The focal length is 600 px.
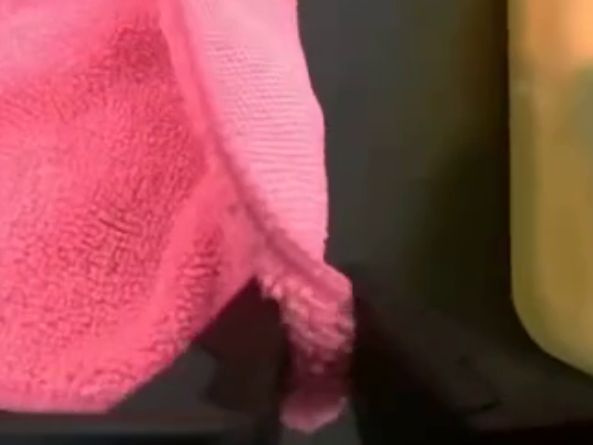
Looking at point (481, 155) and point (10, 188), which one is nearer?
point (10, 188)

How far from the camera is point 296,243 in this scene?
0.318ft

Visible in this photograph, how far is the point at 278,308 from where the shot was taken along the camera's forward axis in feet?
0.289

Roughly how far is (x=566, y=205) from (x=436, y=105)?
0.194 feet

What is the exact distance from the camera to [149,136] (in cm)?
14.5

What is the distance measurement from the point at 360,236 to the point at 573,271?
0.062m

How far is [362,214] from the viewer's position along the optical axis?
18.7 cm

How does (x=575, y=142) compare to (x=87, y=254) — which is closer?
(x=87, y=254)

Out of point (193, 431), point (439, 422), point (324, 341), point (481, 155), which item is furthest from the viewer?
point (481, 155)

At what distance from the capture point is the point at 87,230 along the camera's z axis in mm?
135

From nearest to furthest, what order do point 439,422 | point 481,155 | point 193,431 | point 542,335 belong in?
point 193,431, point 439,422, point 542,335, point 481,155

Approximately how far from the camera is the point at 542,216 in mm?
204

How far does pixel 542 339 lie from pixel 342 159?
83 millimetres

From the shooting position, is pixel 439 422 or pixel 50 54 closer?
pixel 439 422

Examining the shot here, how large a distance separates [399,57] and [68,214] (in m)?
0.140

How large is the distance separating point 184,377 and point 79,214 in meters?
0.082

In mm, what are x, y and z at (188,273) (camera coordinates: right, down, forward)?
(-24, 11, 130)

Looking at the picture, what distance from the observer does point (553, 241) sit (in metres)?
0.193

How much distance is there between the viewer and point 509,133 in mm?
242

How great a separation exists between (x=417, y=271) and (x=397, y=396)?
0.117 meters

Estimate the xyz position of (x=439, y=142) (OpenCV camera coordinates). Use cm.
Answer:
(5.1, -2.9, 21.8)

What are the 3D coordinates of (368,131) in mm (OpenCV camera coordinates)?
(24, -31, 201)

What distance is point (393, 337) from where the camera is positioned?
78 mm
